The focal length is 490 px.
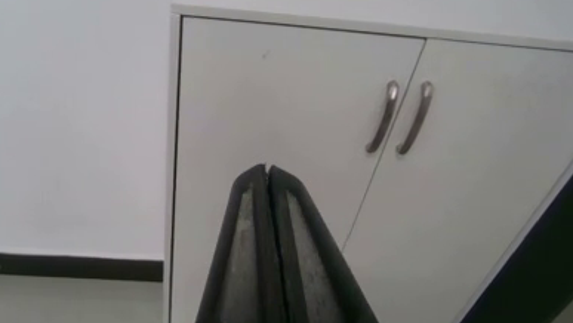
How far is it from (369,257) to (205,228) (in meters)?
0.179

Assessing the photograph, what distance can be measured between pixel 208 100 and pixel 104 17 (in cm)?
23.8

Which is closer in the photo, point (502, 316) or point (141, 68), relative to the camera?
point (141, 68)

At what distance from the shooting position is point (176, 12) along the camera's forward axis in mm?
318

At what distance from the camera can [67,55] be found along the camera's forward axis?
53.5cm

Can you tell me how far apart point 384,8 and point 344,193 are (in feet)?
0.521

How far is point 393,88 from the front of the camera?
380 millimetres

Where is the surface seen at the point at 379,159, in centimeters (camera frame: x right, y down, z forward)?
(7.8, -0.1, 42.9)

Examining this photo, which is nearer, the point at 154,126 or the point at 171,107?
the point at 171,107

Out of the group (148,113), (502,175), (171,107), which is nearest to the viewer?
(171,107)

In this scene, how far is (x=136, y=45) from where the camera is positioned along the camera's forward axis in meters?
0.539

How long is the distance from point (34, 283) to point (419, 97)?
65.8 cm

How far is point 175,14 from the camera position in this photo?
0.319 metres

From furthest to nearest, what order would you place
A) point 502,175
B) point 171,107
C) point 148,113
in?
1. point 148,113
2. point 502,175
3. point 171,107

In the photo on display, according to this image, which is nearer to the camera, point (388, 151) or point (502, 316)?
point (388, 151)

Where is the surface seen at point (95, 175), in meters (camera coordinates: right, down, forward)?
(-0.262, 0.018, 0.638)

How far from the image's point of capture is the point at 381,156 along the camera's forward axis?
1.399 feet

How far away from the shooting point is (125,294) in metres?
0.750

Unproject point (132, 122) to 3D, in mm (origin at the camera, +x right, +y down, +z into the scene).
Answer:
(-194, -50, 596)

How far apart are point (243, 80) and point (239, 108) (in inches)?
0.94

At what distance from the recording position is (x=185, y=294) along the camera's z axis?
0.503 meters

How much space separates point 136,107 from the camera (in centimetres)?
58.6

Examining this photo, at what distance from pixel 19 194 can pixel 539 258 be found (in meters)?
0.704
